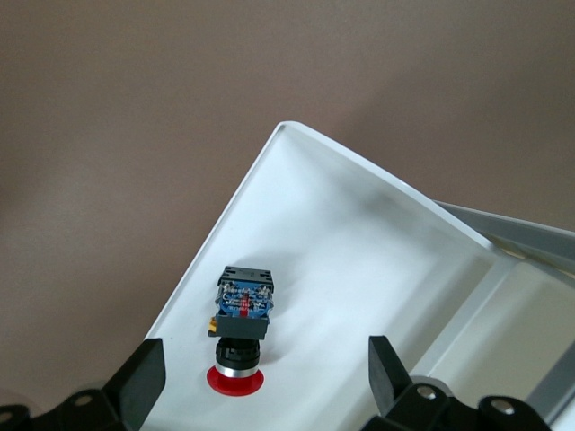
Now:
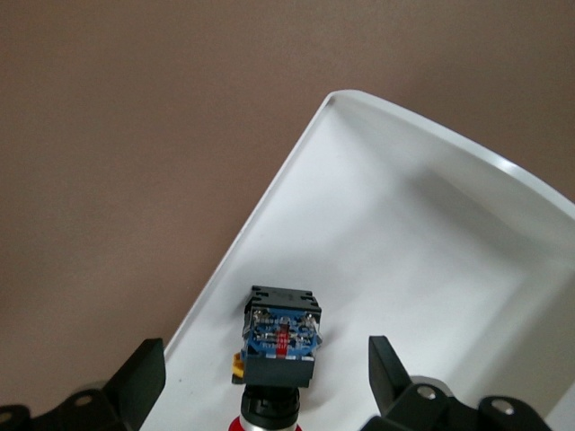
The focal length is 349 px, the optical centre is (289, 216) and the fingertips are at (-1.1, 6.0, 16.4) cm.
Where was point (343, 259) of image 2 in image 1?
[294, 246]
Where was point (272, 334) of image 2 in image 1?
[236, 300]
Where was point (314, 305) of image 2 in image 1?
[269, 280]
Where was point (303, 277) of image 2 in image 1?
[263, 259]
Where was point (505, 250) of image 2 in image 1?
[422, 240]
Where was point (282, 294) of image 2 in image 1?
[246, 272]
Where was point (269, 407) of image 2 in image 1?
[235, 353]
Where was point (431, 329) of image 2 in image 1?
[366, 299]
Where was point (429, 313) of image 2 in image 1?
[364, 287]
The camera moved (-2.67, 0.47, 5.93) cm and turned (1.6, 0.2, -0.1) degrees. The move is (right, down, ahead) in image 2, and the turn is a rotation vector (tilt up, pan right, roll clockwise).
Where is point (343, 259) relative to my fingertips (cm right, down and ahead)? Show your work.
Match in image 1: (294, 246)
Lens distortion: small
With the camera's turn undone = (294, 246) rotated by (-1.6, -0.2, 0.1) degrees = (293, 256)
Shift in x = 293 − 343 = -50 px
Pixels from centre = 293 − 289 = 4 px
Depth = (focal length × move right − pixels from centre × move ahead) ÷ shift = (349 × (-2.67) − 4 × 5.93) ÷ (-50) = (-931.83 − 23.72) ÷ (-50) = -955.55 ÷ (-50) = 19.1 cm
Right of the camera = (x − centre x) × depth ÷ focal length = (343 − 289) × 19.1 ÷ 349 = 3.0 cm
Down from the camera = (y − centre y) × depth ÷ focal length = (259 − 216) × 19.1 ÷ 349 = 2.4 cm
From the fingertips = (right, down, depth) − fingertips = (3.0, 2.4, 19.1) − (-1.1, 6.0, 16.4) = (4.1, -3.6, 2.7) cm
Would closing now pinch that exact spot? no
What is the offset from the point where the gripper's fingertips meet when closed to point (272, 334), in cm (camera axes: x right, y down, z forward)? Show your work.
Match in image 1: (236, 300)
Lens distortion: small
With the camera's turn undone = (236, 300) rotated by (-1.6, -0.2, 0.1) degrees = (234, 310)
Shift in x = 234 − 272 = -38 px
Pixels from centre = 234 − 289 = -55 px
Depth = (focal length × move right − pixels from centre × move ahead) ÷ shift = (349 × (-2.67) − (-55) × 5.93) ÷ (-38) = (-931.83 − (-326.15)) ÷ (-38) = -605.68 ÷ (-38) = 15.9 cm
Right of the camera = (x − centre x) × depth ÷ focal length = (272 − 289) × 15.9 ÷ 349 = -0.8 cm
Down from the camera = (y − centre y) × depth ÷ focal length = (334 − 216) × 15.9 ÷ 349 = 5.4 cm
From the fingertips = (right, down, depth) − fingertips = (-0.8, 5.4, 15.9) − (-1.1, 6.0, 16.4) = (0.3, -0.6, -0.5) cm
Would closing now pinch that exact spot? yes
